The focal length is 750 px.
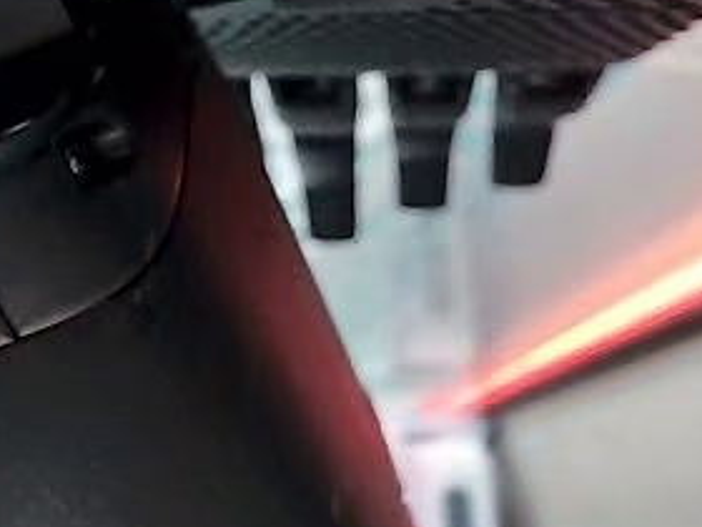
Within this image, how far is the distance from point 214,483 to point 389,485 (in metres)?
0.021

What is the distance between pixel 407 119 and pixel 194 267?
9.5cm

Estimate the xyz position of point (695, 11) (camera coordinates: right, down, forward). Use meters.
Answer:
(0.030, -0.022, 0.067)

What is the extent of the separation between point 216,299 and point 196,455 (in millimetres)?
14

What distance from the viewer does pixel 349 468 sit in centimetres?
7.2

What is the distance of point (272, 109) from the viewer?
13.7 centimetres

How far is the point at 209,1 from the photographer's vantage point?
0.069 m

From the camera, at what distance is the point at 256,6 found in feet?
0.226

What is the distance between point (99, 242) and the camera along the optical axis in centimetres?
5.6

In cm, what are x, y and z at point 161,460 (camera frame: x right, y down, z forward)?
(-1.6, 1.7, 6.2)

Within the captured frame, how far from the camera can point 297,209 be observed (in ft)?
0.568

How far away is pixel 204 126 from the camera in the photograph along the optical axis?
0.063m

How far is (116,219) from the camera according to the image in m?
0.056

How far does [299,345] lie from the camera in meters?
0.069

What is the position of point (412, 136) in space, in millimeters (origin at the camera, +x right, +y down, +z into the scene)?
(13, -26, 156)
